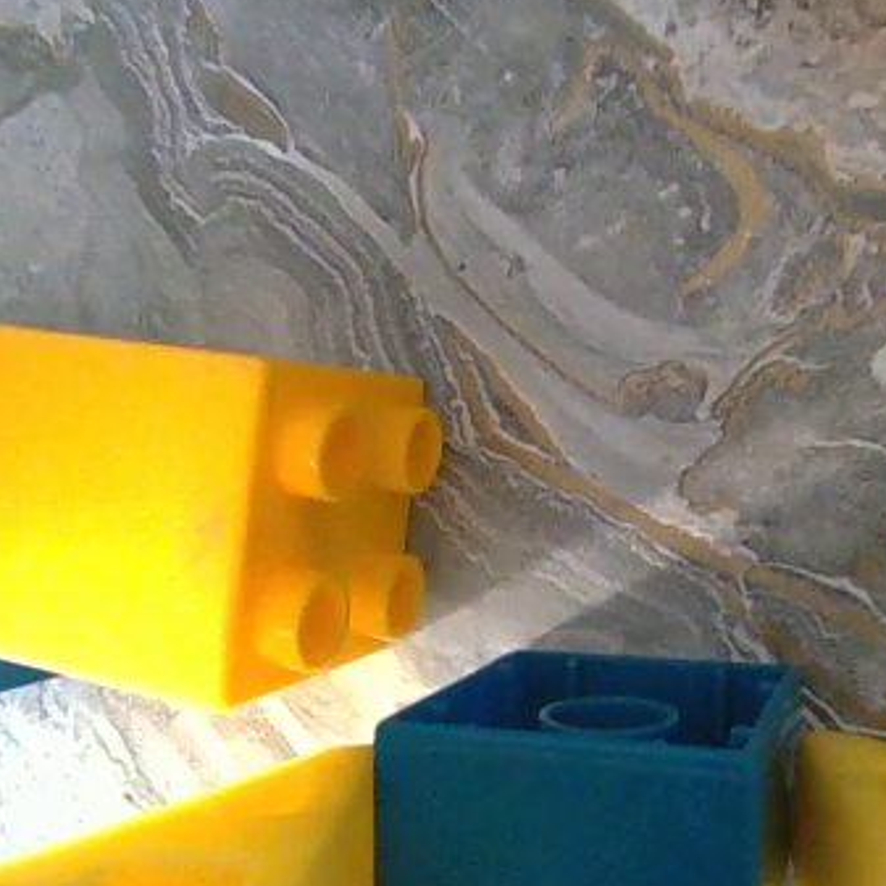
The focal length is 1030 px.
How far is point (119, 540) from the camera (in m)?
0.09
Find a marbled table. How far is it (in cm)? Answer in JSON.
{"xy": [847, 166], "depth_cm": 10.6}
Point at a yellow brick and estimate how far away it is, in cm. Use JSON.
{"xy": [140, 513], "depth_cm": 9.3}
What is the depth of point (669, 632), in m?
0.11
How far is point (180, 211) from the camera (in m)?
0.13
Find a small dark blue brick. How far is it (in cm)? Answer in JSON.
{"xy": [566, 818], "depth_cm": 7.8}
